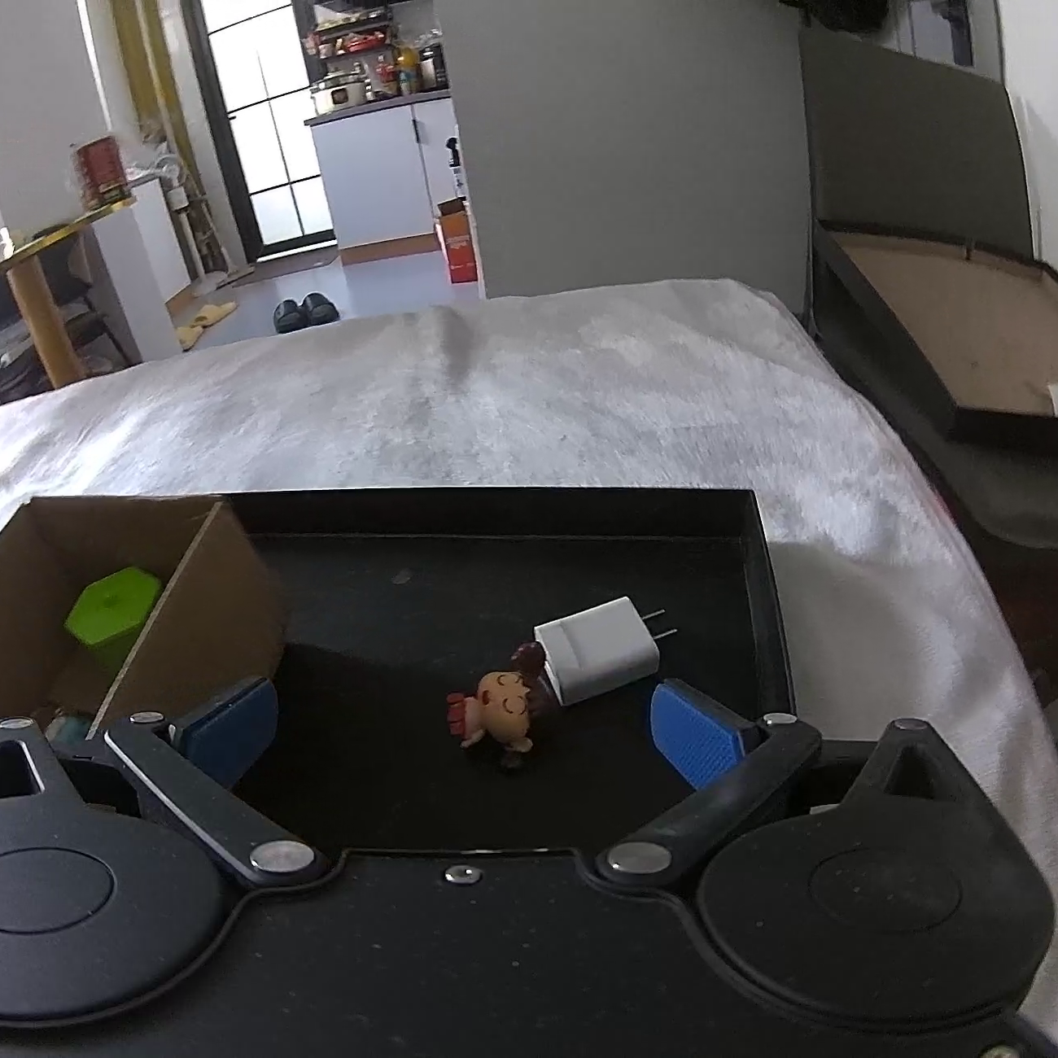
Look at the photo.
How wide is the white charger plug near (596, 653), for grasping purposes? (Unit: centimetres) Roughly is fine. 4
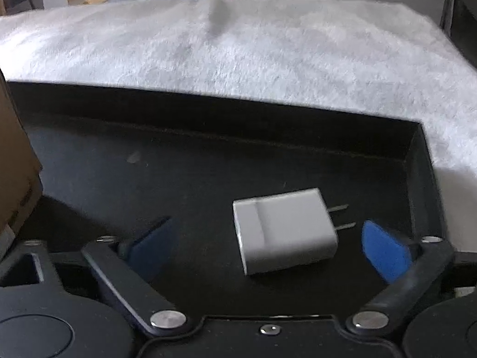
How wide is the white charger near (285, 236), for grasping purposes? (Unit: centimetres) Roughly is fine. 4
